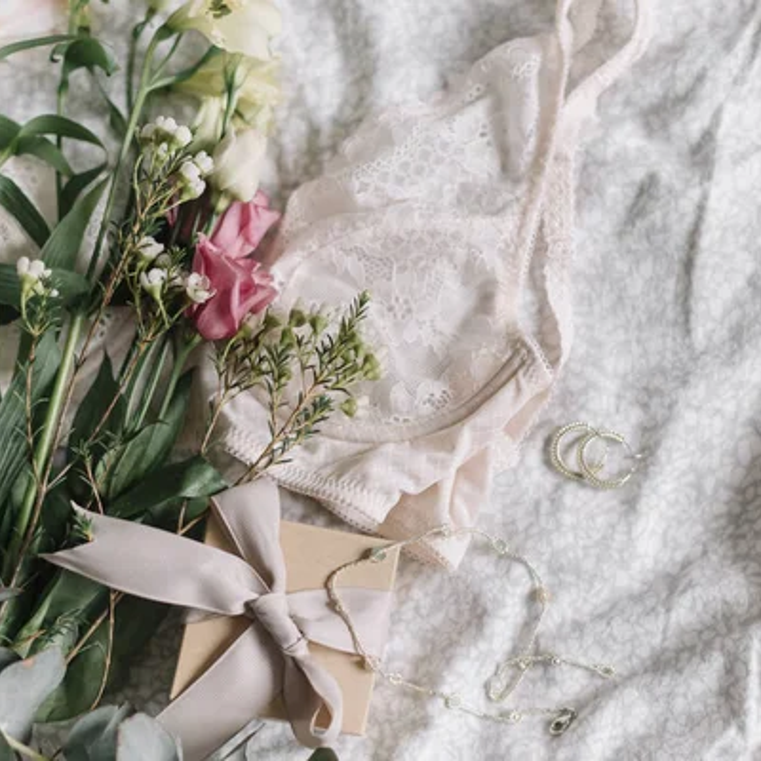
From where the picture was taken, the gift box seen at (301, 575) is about 0.802 metres away.
